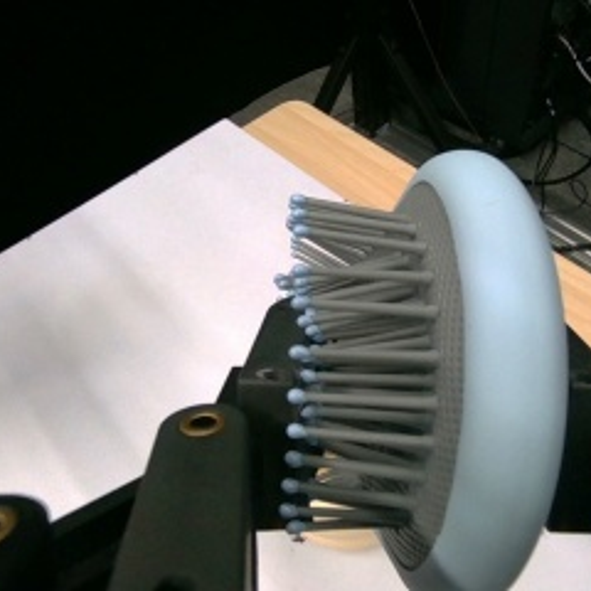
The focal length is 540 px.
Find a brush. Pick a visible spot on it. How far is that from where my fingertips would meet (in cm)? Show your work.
Where the fingertips would meet: at (393, 326), depth ≈ 11.2 cm
Brush: at (419, 286), depth ≈ 8.0 cm
Ahead = object depth - fingertip depth = 8.0 - 11.2 = -3.2 cm
Right of the fingertips ≈ 0.1 cm
Down from the fingertips ≈ -0.8 cm
Straight-line distance = √(ahead² + right² + down²) = √((-3.2)² + 0.1² + (-0.8)²) = 3.3 cm
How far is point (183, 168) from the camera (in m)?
0.576
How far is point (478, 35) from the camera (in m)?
1.341
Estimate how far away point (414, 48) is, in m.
1.450
